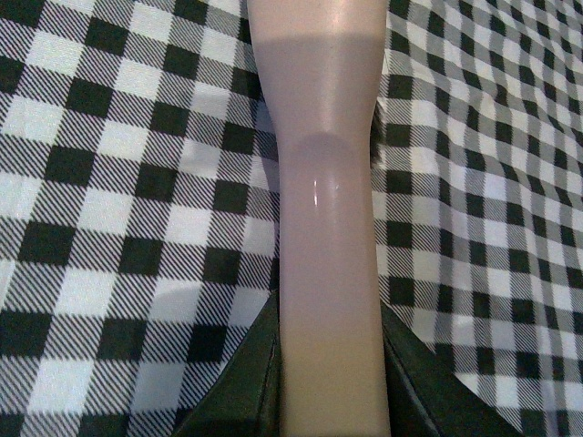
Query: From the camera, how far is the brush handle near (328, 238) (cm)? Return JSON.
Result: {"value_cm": 8.2}
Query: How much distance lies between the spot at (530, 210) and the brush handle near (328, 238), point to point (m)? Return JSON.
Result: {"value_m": 0.145}
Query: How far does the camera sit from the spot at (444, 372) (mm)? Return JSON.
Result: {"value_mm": 70}
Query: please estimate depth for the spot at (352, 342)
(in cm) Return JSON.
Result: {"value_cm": 7.6}
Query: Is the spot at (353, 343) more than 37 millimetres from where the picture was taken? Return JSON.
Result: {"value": true}
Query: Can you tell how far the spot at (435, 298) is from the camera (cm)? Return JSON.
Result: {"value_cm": 14.0}
